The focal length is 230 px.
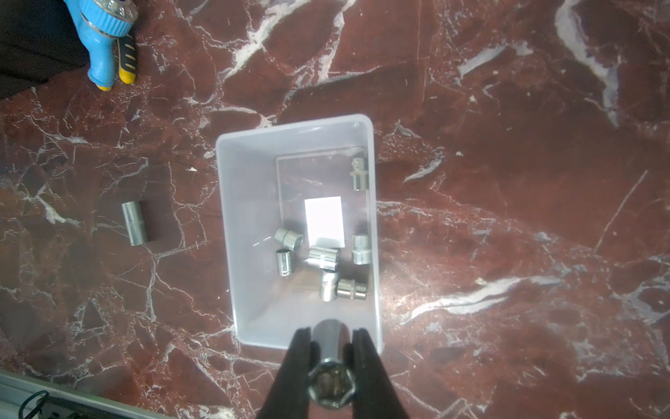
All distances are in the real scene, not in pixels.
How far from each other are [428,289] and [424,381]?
8.3 cm

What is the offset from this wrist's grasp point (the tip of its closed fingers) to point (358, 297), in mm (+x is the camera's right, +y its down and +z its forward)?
(25, 24, 112)

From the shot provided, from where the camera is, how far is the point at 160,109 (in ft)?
0.863

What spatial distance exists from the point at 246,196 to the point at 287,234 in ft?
0.173

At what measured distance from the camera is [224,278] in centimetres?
26.5

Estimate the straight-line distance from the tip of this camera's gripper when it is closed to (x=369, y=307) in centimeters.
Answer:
11.6

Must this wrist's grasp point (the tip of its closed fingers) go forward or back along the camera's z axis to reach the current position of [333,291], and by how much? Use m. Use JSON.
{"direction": "forward", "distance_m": 0.118}

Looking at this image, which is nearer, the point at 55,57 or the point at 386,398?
the point at 386,398

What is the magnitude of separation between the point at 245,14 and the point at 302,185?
0.163 m

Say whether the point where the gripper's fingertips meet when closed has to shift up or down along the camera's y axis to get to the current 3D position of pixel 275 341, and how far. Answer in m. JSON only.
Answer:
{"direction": "down", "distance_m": 0.042}

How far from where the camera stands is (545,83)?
17.3 centimetres

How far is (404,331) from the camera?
0.219 meters

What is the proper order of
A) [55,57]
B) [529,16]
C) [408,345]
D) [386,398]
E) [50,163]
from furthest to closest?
[50,163]
[55,57]
[408,345]
[529,16]
[386,398]

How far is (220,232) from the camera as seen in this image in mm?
260

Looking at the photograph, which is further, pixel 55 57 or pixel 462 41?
pixel 55 57

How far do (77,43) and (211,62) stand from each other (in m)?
0.159

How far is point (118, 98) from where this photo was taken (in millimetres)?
277

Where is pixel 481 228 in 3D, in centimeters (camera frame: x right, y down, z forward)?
(12.6, 1.7, 19.4)

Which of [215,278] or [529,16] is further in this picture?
[215,278]

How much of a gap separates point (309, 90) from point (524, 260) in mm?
226

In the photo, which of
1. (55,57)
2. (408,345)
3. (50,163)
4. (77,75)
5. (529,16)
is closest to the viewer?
(529,16)

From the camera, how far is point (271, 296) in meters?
0.221

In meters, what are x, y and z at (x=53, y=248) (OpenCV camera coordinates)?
(-0.393, 0.056, 0.335)

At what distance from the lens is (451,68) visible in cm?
18.8

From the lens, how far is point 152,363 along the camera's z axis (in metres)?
0.308

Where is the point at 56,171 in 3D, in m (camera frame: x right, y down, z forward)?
(-0.368, -0.043, 0.317)

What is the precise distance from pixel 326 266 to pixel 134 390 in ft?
1.116
